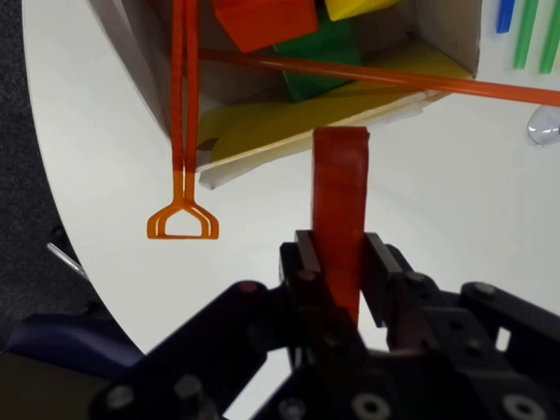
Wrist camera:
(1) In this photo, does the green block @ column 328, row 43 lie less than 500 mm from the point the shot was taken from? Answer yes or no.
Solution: Yes
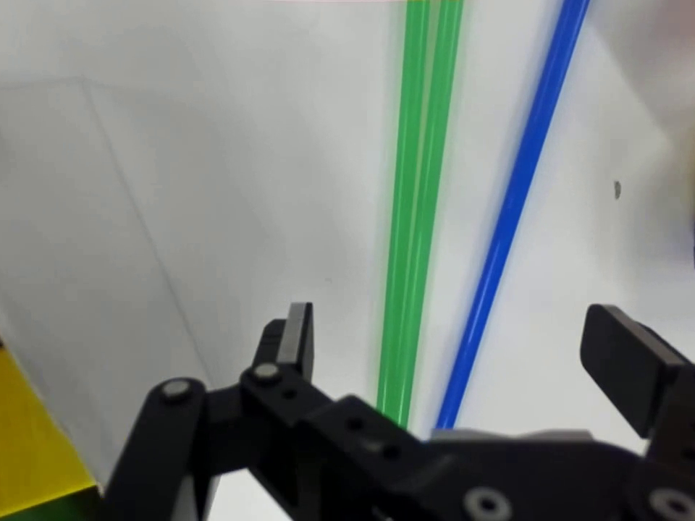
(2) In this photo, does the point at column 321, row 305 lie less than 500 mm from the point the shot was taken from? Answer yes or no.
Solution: Yes
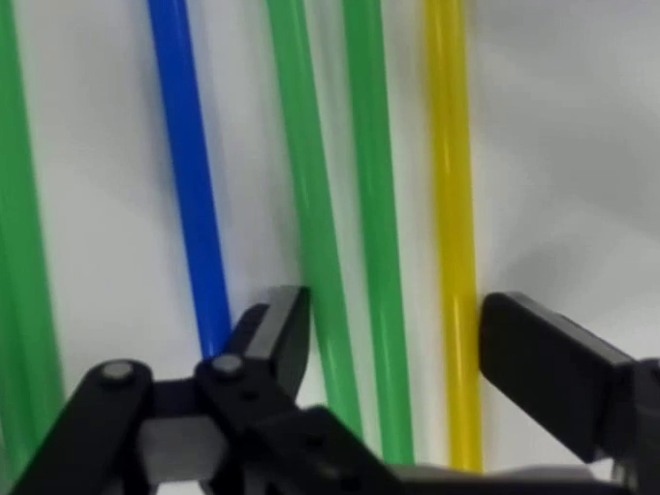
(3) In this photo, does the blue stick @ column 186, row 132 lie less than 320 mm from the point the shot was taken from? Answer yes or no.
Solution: Yes
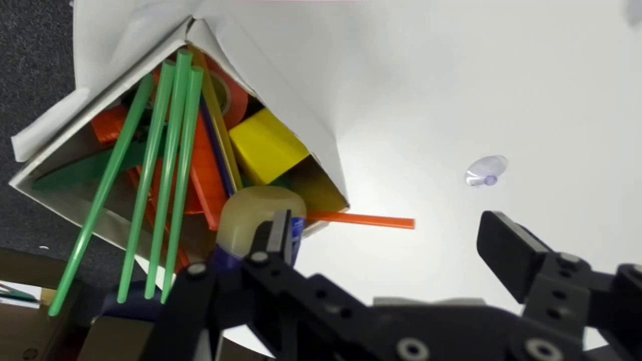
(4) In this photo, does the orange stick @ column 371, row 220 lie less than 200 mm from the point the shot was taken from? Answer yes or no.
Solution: No
